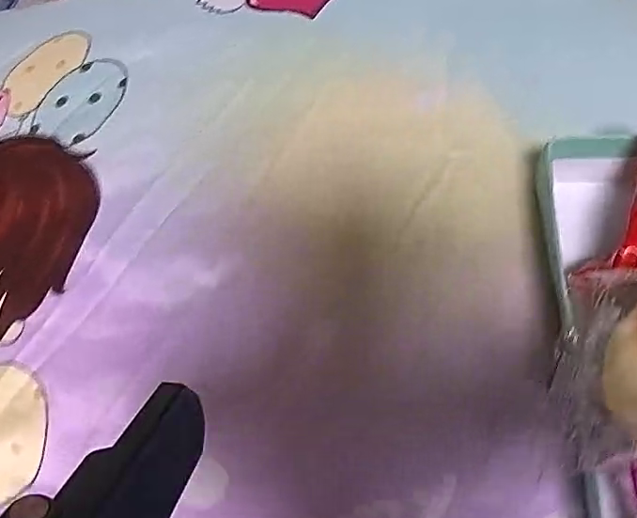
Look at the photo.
The spot at <402, 276> lies at roughly 22.6 cm from the camera.
By my estimate, the spot at <464, 210> is 23.7 cm from the camera.
In the depth comparison of the spot at <90, 72> and the spot at <230, 485>, the closer one is the spot at <230, 485>.
A string stretched from the spot at <555, 2> to the spot at <230, 485> would measure 30.9 cm.
The picture puts the spot at <360, 8> at a depth of 30.3 cm.
The spot at <555, 2> appears at a camera distance of 30.0 cm.
From the spot at <360, 8> to the spot at <90, 72> it is 15.8 cm.
The picture puts the spot at <36, 29> at a depth of 33.2 cm.
